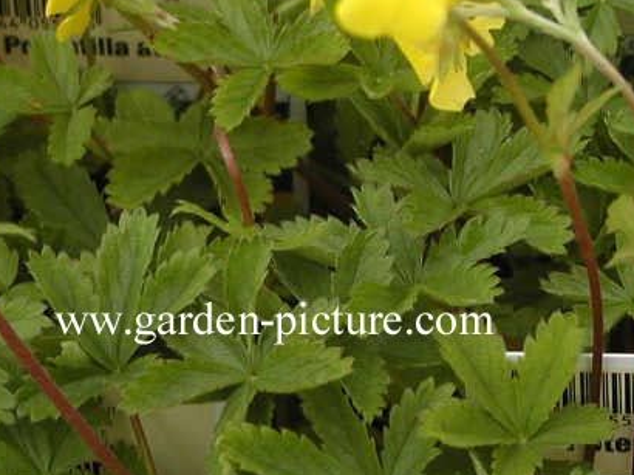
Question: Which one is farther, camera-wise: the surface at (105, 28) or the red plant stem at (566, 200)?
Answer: surface at (105, 28)

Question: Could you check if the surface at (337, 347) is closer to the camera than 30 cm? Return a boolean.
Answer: False

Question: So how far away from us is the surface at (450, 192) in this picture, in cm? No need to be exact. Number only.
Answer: 40

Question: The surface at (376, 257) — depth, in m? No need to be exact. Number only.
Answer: 0.38

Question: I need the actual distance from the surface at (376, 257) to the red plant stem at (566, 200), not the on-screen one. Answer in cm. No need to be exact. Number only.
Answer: 4

